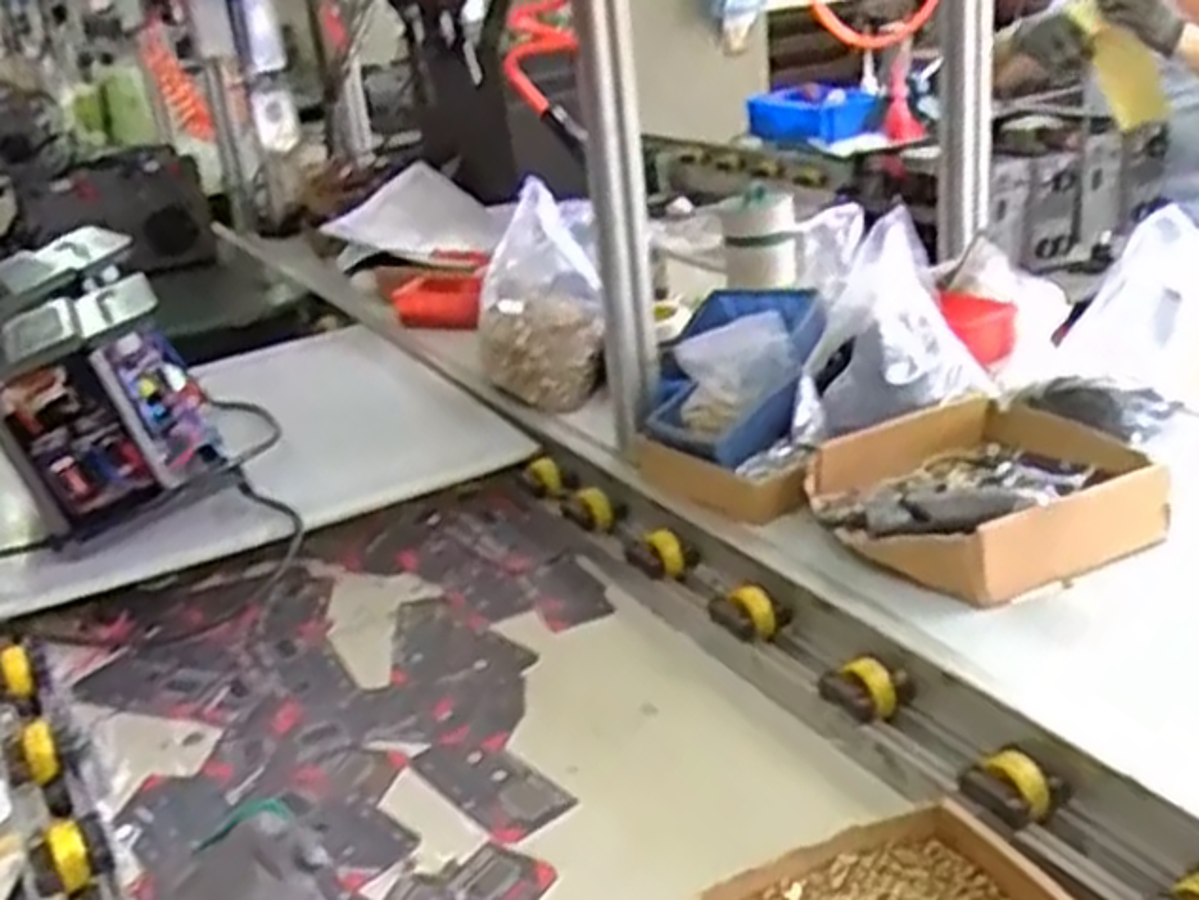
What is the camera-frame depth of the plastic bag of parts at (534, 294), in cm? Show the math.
Edges: (541, 180), (525, 404)
Physical size parallel to the image plane ≈ 27.1 cm
Apparent size = √((541 − 525)² + (404 − 180)²) = 225 px
Focal length ≈ 1260 px
Distance from the camera = focal length × physical size / apparent size = 1260 × 27.1 / 225 = 151.8 cm
